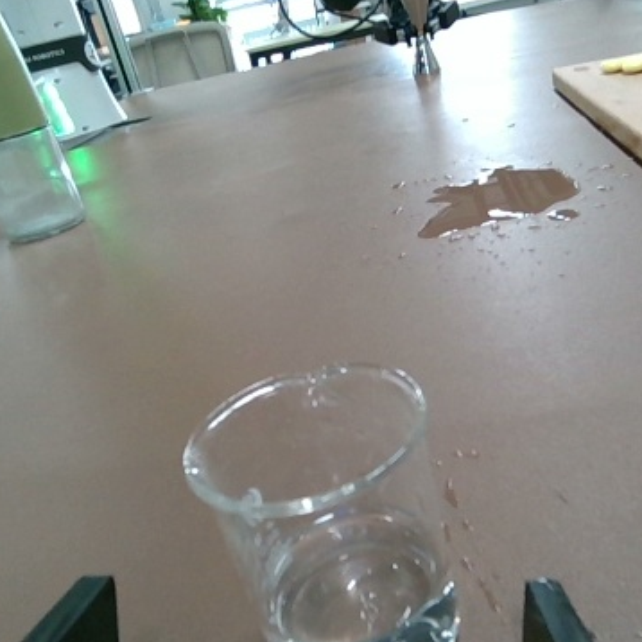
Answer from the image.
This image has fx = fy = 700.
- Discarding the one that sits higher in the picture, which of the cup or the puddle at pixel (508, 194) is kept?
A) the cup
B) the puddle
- A
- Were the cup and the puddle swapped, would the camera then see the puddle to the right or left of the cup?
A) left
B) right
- A
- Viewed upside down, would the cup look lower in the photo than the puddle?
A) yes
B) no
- B
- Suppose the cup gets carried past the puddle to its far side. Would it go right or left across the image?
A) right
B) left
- A
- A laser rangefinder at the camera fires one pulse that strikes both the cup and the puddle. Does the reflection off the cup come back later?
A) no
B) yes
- A
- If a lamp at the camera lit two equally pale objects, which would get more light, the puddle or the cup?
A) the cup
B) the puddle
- A
